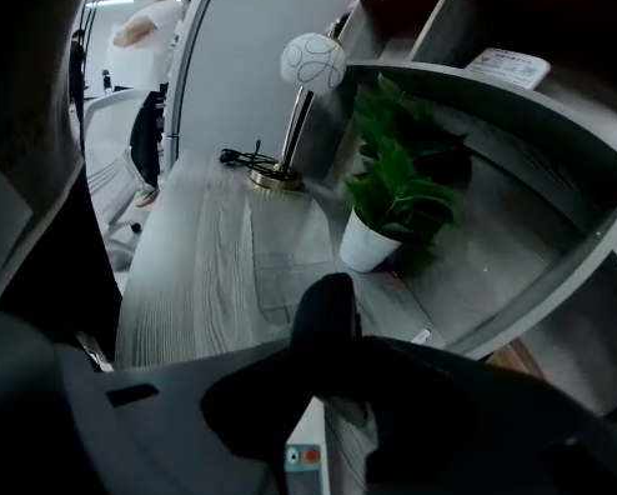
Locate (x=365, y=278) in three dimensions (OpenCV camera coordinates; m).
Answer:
(0.107, 0.059, 0.342)

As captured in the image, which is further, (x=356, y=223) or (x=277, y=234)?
(x=277, y=234)

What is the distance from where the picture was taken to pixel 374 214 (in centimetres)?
26.6

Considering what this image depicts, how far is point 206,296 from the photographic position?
0.223 metres

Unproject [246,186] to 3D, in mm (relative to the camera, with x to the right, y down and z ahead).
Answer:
(-155, -148, 451)

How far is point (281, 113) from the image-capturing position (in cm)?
72.6

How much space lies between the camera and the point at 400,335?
0.263 meters

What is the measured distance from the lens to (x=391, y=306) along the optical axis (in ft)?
1.003

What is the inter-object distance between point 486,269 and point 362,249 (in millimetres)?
210

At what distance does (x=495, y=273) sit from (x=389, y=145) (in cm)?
25.3

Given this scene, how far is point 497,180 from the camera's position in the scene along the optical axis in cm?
19.1

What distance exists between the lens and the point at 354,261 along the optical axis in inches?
13.29

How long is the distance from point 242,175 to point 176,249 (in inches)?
11.99

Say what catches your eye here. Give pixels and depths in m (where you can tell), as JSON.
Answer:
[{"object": "potted plant", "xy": [402, 175], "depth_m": 0.213}, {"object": "white remote control", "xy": [306, 471]}]

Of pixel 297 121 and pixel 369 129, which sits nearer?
pixel 369 129

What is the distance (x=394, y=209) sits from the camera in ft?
0.854

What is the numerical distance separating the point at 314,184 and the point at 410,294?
43.9 centimetres

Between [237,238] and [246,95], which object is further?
[246,95]
